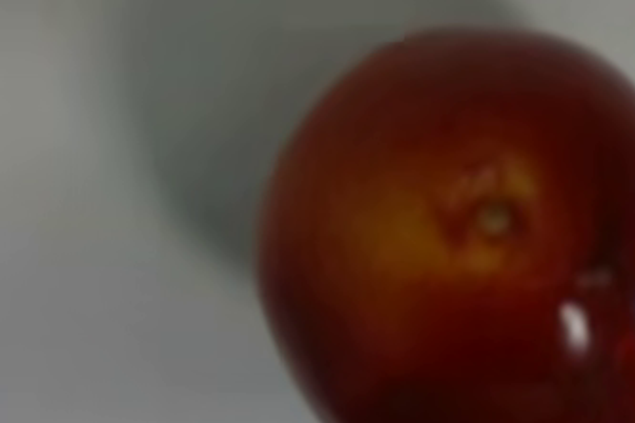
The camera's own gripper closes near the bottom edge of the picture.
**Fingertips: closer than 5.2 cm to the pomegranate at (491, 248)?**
yes

